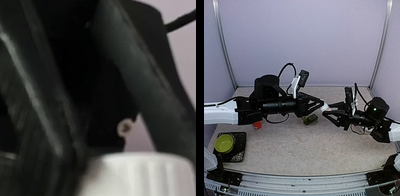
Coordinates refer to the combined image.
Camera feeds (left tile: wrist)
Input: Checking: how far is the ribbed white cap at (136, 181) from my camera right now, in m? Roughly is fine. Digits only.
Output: 0.08
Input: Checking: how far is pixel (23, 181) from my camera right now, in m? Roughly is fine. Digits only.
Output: 0.09
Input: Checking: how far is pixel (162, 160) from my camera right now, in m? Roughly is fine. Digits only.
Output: 0.08
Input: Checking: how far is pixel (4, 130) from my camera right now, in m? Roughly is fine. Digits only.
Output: 0.14
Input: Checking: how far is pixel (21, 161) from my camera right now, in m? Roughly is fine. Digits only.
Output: 0.09
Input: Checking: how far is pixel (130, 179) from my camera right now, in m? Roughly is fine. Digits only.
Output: 0.08
